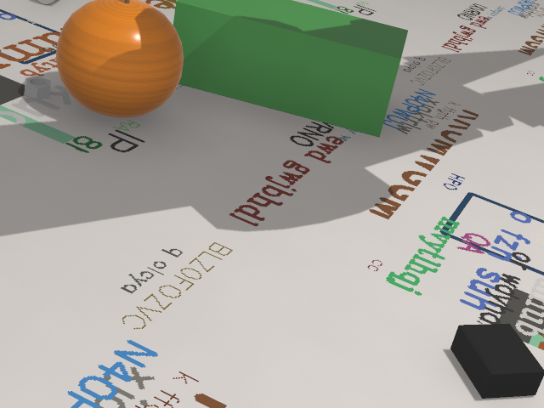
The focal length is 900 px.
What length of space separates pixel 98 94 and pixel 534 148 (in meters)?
0.267

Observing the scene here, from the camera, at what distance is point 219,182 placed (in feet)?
1.430

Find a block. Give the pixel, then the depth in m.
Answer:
[291, 59], 0.506 m

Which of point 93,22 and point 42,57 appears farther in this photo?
point 42,57

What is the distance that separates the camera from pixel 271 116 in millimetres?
514

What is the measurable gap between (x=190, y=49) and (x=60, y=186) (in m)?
0.145

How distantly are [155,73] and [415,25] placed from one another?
1.091 feet

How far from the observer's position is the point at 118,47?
1.432 ft

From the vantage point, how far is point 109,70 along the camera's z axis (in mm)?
438

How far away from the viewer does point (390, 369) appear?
336 millimetres

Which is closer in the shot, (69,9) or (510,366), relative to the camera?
(510,366)

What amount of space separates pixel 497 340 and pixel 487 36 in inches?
17.35

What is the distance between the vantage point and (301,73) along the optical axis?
0.508m

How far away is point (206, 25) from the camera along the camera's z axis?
507mm

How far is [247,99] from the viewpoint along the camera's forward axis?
0.523m

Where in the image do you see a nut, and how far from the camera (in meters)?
(37, 87), 0.472 meters

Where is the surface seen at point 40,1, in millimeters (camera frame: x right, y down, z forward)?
(-152, -133, 596)

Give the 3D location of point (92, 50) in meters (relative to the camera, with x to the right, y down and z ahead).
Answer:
(-0.087, -0.074, 0.437)

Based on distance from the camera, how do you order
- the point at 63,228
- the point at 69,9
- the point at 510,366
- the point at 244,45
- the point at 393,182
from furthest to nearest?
the point at 69,9 → the point at 244,45 → the point at 393,182 → the point at 63,228 → the point at 510,366
